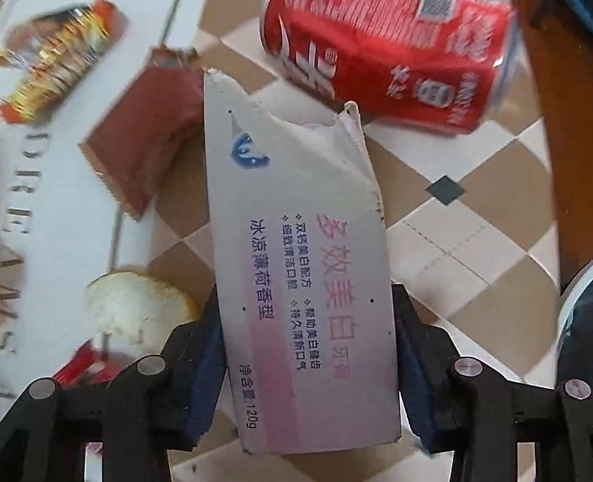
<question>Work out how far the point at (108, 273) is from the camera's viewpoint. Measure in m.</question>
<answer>0.181 meters</answer>
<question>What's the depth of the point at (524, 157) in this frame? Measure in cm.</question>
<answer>16.3 centimeters</answer>
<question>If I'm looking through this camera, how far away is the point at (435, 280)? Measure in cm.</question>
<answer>16.0 centimeters</answer>
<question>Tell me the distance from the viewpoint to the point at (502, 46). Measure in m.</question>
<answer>0.116 meters</answer>
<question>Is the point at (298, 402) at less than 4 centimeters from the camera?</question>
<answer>no</answer>
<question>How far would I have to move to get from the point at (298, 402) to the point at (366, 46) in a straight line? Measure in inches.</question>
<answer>5.0 inches</answer>
